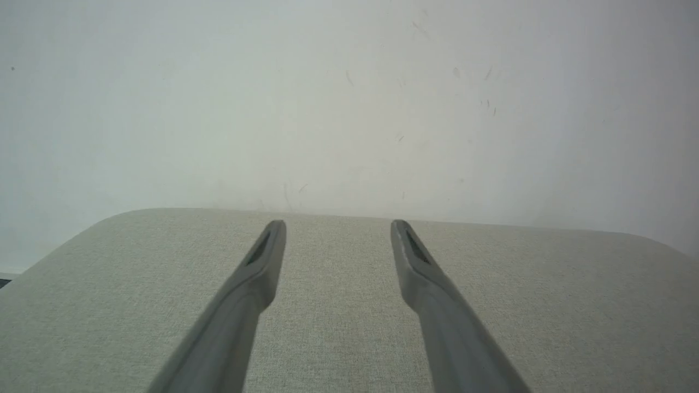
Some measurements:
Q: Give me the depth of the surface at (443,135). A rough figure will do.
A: Around 570 mm
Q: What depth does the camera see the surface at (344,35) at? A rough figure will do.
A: Around 483 mm
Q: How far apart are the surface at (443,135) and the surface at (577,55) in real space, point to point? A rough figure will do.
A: Around 298 mm
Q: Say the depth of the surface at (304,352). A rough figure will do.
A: Around 229 mm
